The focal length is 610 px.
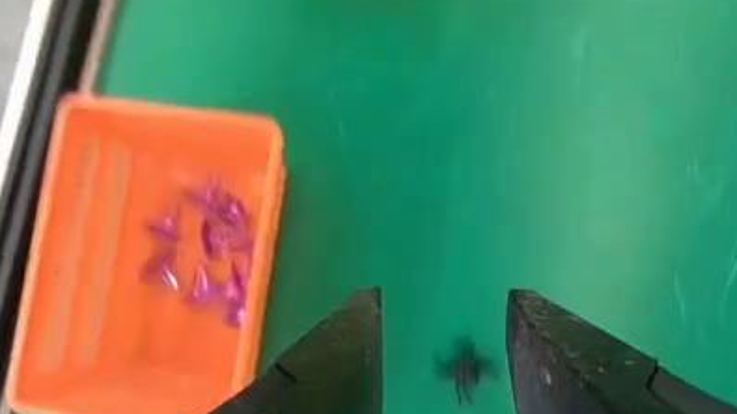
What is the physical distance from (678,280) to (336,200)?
18.4 cm

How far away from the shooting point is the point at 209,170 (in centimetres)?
33.9

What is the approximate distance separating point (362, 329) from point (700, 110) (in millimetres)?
292

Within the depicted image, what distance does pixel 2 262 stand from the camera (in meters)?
0.344

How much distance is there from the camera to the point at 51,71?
353mm

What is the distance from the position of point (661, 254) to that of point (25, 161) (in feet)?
1.155

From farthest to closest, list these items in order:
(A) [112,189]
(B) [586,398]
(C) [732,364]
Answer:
(A) [112,189] > (C) [732,364] > (B) [586,398]

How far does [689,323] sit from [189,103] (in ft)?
0.973

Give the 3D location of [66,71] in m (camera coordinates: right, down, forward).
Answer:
(-0.174, -0.078, 0.355)

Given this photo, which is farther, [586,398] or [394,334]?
[394,334]

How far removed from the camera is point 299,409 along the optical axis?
64 mm

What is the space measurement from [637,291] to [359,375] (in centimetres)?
27.3

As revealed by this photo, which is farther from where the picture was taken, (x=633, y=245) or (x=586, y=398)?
(x=633, y=245)

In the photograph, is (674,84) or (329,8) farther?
(329,8)

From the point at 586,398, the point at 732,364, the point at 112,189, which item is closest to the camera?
the point at 586,398

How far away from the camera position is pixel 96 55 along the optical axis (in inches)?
14.23

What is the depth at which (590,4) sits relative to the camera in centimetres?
32.3

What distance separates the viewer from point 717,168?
0.306m

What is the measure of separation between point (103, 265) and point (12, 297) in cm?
6.0

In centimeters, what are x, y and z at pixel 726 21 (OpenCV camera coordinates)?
(19.0, -9.8, 31.2)

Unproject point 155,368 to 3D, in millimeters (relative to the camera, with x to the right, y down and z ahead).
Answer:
(-117, 89, 336)

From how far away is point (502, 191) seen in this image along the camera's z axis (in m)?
0.321

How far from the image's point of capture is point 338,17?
34.3cm
